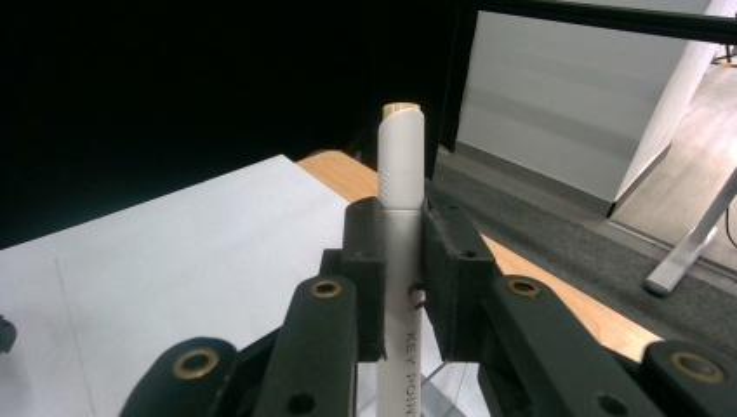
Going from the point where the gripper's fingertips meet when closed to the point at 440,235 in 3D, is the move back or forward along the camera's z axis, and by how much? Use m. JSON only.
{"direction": "back", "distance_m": 0.027}

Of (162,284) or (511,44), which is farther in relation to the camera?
(511,44)

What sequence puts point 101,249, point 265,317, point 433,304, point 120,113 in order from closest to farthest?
point 433,304 → point 265,317 → point 101,249 → point 120,113

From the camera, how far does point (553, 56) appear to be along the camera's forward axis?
1.43m

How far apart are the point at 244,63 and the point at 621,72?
123.6cm

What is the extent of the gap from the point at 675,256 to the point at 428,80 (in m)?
1.03

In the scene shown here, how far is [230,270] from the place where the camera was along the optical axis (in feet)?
1.24

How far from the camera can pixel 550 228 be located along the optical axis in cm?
147.7

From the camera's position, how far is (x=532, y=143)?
1635 millimetres

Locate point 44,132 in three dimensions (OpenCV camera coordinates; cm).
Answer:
(-59.7, -13.8, 69.1)

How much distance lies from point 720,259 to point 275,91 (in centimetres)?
162.6

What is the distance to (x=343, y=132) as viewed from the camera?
54.79 inches

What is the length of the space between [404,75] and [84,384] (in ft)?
4.04

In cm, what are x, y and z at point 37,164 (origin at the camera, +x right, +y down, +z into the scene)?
(-62.0, -8.2, 70.3)

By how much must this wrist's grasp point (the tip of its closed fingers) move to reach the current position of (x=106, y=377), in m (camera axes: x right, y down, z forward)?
(-0.208, 0.123, 0.174)

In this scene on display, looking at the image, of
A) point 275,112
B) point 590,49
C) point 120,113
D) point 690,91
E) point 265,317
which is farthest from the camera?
point 690,91

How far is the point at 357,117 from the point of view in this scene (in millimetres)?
1421

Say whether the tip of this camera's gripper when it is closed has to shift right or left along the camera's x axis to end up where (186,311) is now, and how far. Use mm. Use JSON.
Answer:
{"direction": "left", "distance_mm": 170}

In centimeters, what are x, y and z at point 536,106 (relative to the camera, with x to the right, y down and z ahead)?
(69.8, -41.8, 156.0)

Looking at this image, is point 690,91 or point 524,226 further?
point 690,91

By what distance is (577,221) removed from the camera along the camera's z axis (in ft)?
4.96

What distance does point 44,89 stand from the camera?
2.187 feet

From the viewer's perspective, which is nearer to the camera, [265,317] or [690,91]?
[265,317]

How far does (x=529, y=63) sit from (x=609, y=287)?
89.7 cm

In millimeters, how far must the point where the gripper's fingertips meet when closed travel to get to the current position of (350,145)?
1367

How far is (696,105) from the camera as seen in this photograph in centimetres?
256.1

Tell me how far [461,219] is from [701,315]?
4.862ft
